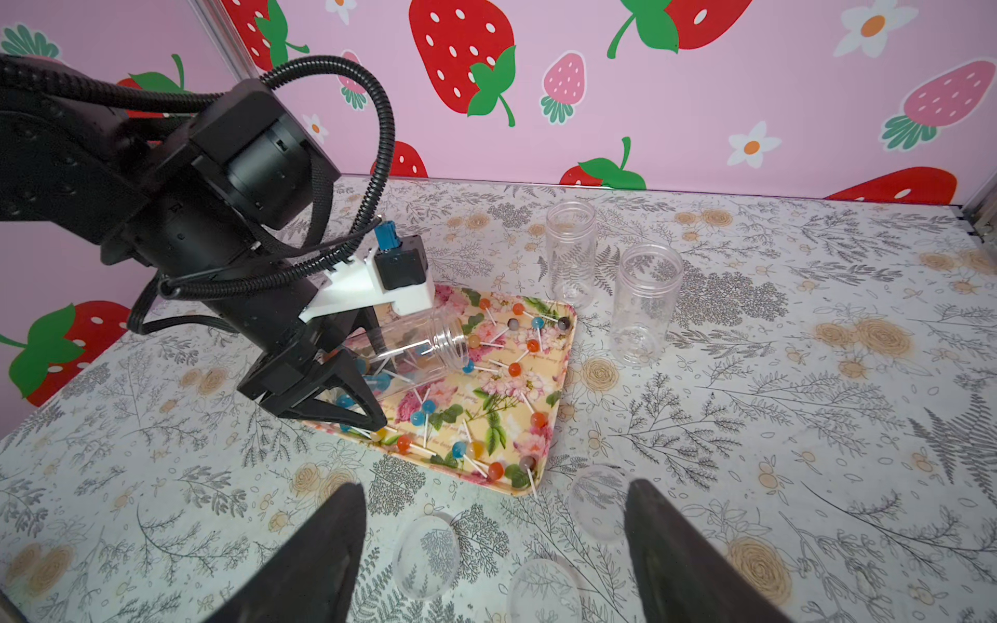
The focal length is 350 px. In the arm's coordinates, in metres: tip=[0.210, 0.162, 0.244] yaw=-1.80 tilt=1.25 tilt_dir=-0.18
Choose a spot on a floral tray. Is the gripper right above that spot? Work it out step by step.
Floral tray: at (567, 344)
Spot straight below the gripper: (544, 614)
Gap right in the image ≈ 0.049 m
Gap up in the image ≈ 0.220 m
Image right, in the arm's axes = (cos(yaw), sin(yaw)) = (cos(-1.80), sin(-1.80)) = (-0.227, -0.974)
Image up, in the arm's axes = (-sin(yaw), cos(yaw)) = (0.974, -0.227)
Move = gap right × image right + gap up × image up = 0.049 × (-0.227, -0.974) + 0.220 × (0.974, -0.227) = (0.203, -0.098) m
New position = tip + move = (0.210, 0.162) + (0.203, -0.098) = (0.413, 0.064) m
Distance to move = √(0.203² + (-0.098)²) = 0.225 m
Lined up (within 0.02 m)? 0.225 ≥ 0.02, so no
